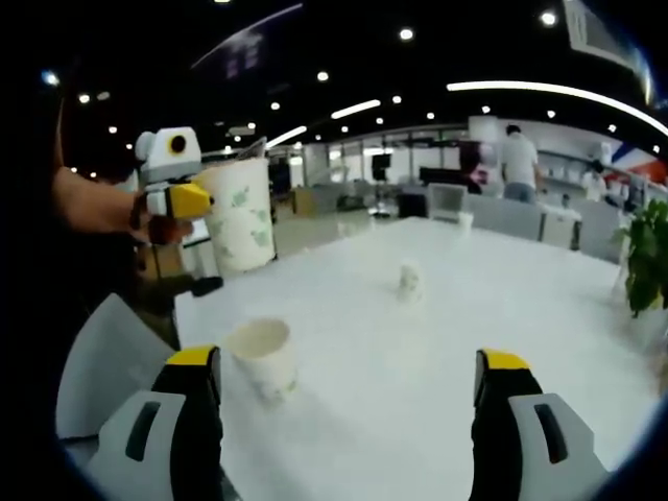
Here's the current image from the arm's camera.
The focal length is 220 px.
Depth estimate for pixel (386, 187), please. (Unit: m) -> ~5.42 m
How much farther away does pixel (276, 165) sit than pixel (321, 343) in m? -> ~5.10 m
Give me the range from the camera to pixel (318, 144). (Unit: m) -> ~5.60 m
